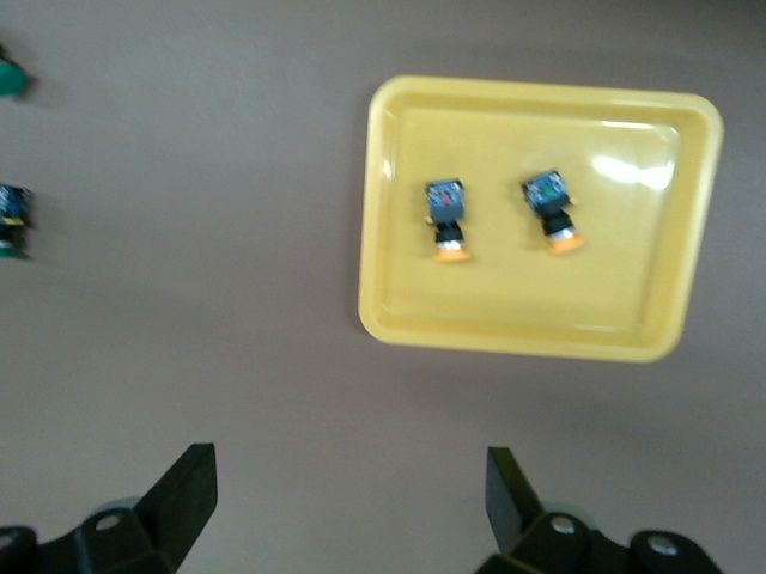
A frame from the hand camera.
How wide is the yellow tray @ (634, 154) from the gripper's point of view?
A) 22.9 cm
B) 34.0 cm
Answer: B)
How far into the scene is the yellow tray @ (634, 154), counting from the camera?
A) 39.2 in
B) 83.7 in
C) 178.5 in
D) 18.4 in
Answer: D)
